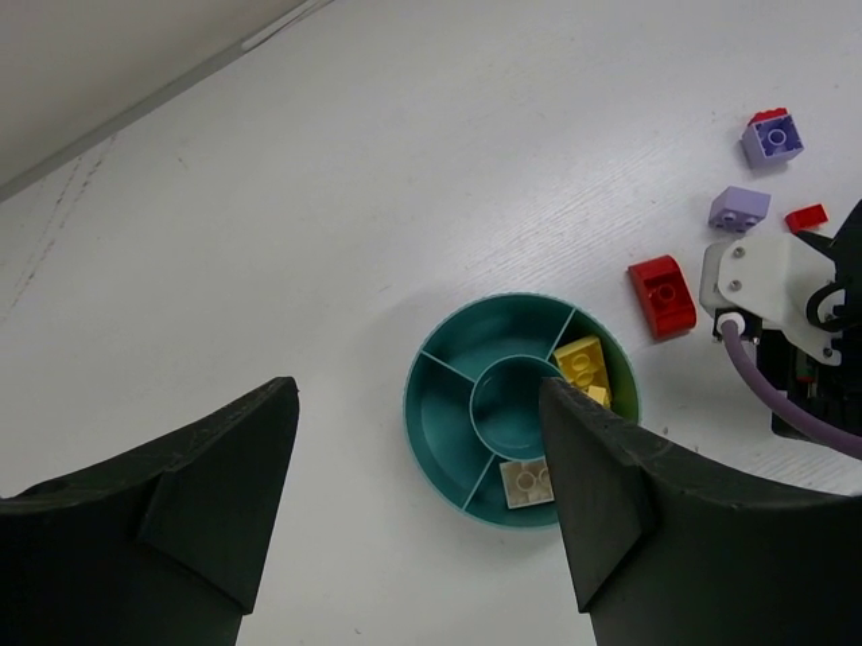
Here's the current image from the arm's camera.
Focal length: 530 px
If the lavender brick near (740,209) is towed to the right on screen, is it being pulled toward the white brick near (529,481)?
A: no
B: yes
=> A
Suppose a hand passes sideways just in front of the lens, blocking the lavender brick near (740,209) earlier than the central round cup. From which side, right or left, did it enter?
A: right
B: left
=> A
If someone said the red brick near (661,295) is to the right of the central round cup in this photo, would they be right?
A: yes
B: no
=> A
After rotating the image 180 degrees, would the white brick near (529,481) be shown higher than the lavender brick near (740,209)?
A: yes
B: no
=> A
